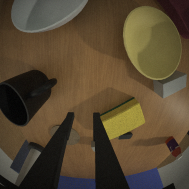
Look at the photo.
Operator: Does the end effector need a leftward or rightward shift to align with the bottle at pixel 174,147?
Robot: Confirmed: right.
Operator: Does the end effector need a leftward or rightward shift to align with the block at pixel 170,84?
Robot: Confirmed: right.
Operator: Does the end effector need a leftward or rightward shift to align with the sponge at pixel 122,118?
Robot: Confirmed: right.
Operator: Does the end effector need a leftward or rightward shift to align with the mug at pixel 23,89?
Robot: Confirmed: left.
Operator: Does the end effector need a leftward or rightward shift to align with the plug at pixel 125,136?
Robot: Confirmed: right.
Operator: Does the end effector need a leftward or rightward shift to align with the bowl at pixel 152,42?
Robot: Confirmed: right.
